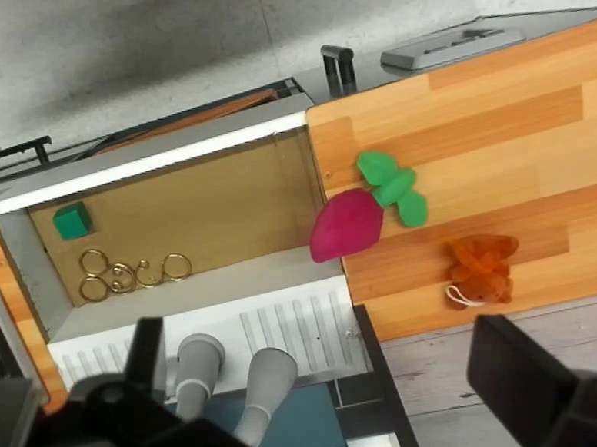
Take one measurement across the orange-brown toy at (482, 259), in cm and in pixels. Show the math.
Physical span ≈ 6.2 cm
Edges: (480, 304), (484, 235)
Span in the image = √((484 - 480)² + (304 - 235)²) = 69 px
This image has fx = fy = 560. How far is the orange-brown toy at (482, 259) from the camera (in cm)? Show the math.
Distance from the camera = focal length · physical span / span in the image = 560 · 6.2 / 69 = 50.3 cm
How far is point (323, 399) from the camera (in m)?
0.504
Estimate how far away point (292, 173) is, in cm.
60.9
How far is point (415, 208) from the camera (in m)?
0.499
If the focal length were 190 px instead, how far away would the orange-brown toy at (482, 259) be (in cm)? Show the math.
Distance from the camera = focal length · physical span / span in the image = 190 · 6.2 / 69 = 17.1 cm
